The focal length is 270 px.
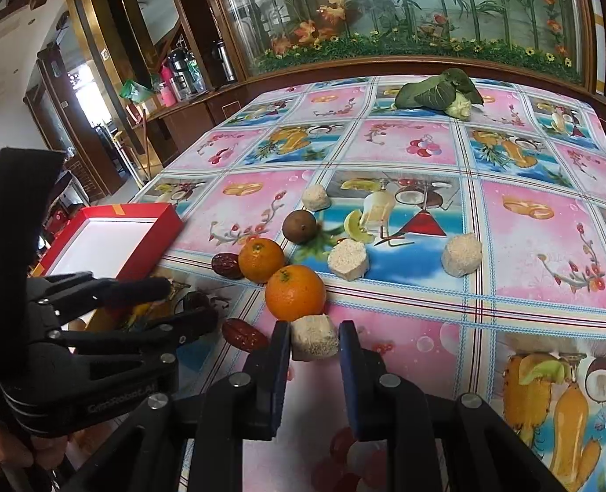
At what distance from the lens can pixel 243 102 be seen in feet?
4.431

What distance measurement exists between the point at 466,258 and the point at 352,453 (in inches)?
4.91

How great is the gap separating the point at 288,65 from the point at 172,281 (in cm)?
134.5

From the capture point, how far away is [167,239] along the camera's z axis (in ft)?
0.826

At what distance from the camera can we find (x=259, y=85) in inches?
49.33

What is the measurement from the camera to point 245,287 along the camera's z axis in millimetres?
189

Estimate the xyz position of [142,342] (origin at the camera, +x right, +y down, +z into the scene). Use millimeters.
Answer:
(-77, 44, 106)

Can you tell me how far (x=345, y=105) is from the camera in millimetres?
428

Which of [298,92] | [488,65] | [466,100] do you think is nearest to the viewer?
[466,100]

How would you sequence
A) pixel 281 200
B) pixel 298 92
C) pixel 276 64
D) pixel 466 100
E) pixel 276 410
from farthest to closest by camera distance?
pixel 276 64
pixel 298 92
pixel 466 100
pixel 281 200
pixel 276 410

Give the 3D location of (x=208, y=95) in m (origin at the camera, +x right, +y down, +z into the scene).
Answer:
(-0.532, -0.852, 1.291)

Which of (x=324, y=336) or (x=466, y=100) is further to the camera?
(x=466, y=100)

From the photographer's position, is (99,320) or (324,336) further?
(99,320)

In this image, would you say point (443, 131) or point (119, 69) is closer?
point (443, 131)

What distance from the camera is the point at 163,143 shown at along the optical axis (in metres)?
1.866

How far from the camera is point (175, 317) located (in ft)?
0.454

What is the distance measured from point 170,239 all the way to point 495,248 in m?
0.289

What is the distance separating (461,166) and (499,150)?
0.077 metres

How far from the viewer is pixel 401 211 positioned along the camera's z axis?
205 mm

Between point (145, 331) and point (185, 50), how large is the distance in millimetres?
1945

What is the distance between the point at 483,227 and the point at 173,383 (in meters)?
0.219

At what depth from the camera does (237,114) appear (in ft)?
1.743

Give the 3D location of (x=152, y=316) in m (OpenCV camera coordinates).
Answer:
(-0.125, 0.056, 0.193)
